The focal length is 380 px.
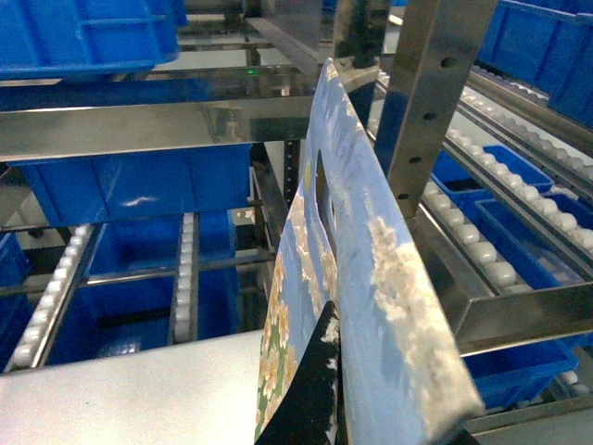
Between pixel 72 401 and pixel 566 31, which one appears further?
pixel 566 31

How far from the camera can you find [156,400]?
1.439ft

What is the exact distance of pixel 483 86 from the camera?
2.889 feet

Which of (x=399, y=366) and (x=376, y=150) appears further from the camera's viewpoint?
(x=376, y=150)

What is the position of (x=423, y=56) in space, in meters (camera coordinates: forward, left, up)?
(0.287, -0.092, 0.137)

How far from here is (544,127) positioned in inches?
29.23

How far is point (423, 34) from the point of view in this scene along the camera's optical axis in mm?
280

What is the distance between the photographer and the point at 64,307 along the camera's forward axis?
64.8 centimetres

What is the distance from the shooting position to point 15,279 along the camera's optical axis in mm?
1063

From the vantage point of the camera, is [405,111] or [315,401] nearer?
[315,401]

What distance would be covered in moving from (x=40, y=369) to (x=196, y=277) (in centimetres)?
29.2

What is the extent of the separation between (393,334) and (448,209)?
19.10 inches

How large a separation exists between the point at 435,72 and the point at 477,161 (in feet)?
1.322

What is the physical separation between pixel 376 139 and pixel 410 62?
9.0cm

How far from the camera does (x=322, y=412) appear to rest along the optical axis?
0.213ft

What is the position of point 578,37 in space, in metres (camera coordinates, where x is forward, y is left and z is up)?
(0.668, -0.495, 0.352)

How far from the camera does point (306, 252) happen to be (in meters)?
0.139

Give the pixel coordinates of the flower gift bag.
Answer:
(371, 279)
